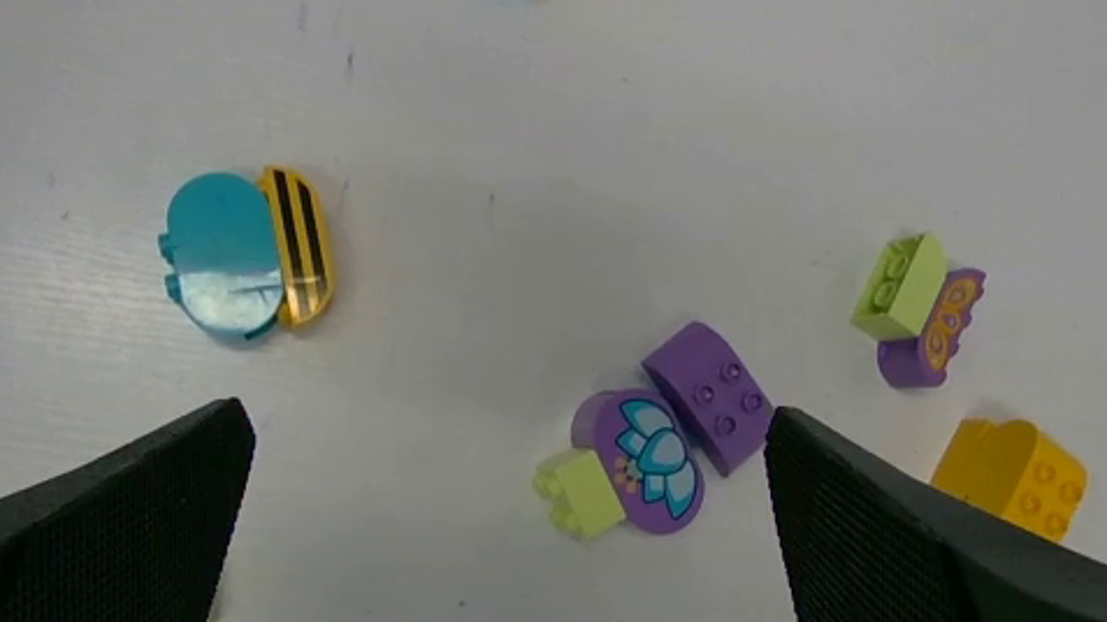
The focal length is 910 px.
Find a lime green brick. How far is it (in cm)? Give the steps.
Location: (572, 479)
Endpoints: (558, 454), (598, 535)
Apparent size = √((598 − 558)² + (535 − 454)²) = 90 px
Actual size ≈ 3.7 cm
Depth = focal length × actual size / apparent size = 910 × 3.7 / 90 = 37.4 cm
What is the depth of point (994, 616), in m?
0.08
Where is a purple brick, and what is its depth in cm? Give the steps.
Location: (910, 363)
Endpoints: (890, 385), (982, 289)
Apparent size = √((982 − 890)² + (385 − 289)²) = 133 px
Actual size ≈ 6.2 cm
Depth = focal length × actual size / apparent size = 910 × 6.2 / 133 = 42.4 cm
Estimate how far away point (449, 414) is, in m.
0.39
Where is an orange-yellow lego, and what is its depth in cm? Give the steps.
Location: (1010, 472)
Endpoints: (951, 439), (1078, 502)
Apparent size = √((1078 − 951)² + (502 − 439)²) = 142 px
Actual size ≈ 6.2 cm
Depth = focal length × actual size / apparent size = 910 × 6.2 / 142 = 39.7 cm
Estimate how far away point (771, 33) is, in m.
0.46
